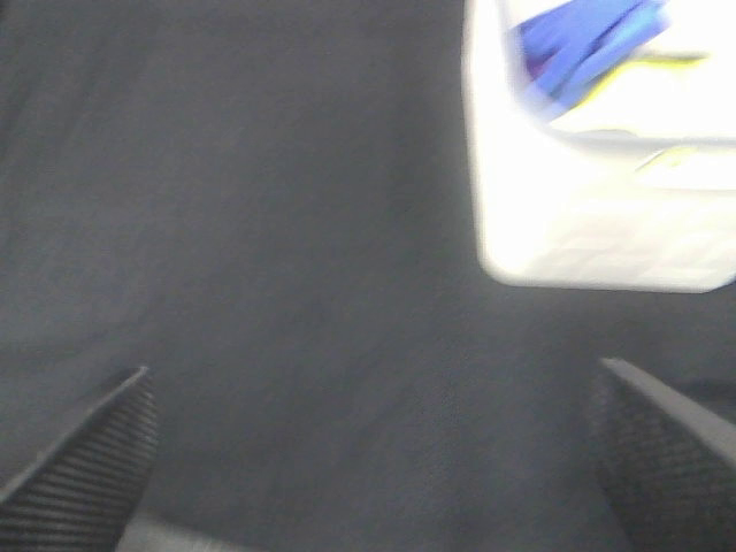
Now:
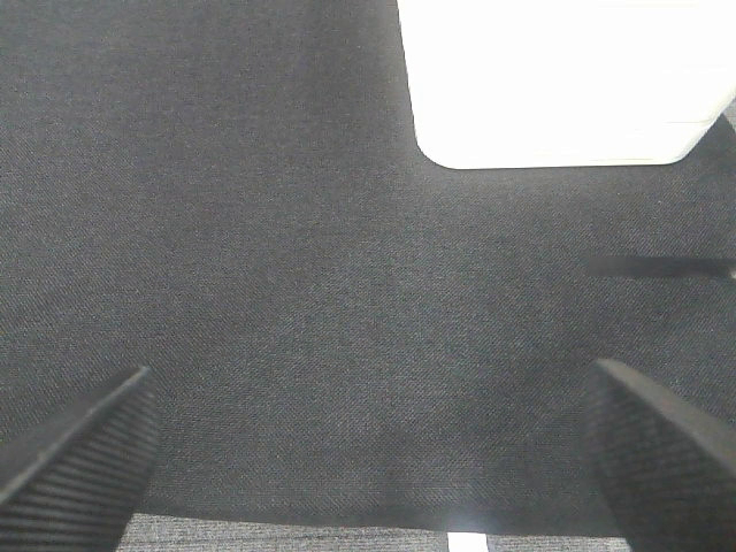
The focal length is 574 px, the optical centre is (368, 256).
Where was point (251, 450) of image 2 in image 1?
[341, 521]
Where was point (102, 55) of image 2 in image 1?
[222, 155]
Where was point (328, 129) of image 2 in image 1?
[408, 237]
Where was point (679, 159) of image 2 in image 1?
[710, 290]
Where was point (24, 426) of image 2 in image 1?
[170, 483]
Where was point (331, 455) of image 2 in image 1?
[403, 532]
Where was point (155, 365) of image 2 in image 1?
[268, 441]
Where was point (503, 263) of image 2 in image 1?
[550, 376]
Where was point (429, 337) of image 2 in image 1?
[485, 438]
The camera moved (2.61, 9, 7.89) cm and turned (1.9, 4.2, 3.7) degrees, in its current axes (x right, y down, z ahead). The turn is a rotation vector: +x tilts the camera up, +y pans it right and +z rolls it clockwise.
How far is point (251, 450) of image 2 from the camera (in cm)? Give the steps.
In image 1: (341, 521)
Lens distortion: small
Corrected for the turn = (341, 521) rotated by (-1.9, -4.2, -3.7) degrees = (316, 548)
Shift in y = 548 - 450 = 98 px
Pixels from centre = 548 - 256 = 292 px
Depth = (focal length · move down - pixels from centre · move ahead) / shift = (574 · 9 - 292 · 7.89) / 98 = (5166 - 2303.88) / 98 = 2862.12 / 98 = 29.2 cm
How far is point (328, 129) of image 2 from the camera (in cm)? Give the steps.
In image 1: (408, 237)
Lens distortion: small
Corrected for the turn = (408, 237) rotated by (-1.9, -4.2, -3.7) degrees = (365, 255)
Shift in y = 255 - 129 = 126 px
Pixels from centre = 255 - 256 = -1 px
Depth = (focal length · move down - pixels from centre · move ahead) / shift = (574 · 9 - (-1) · 7.89) / 126 = (5166 - (-7.89)) / 126 = 5173.89 / 126 = 41.1 cm
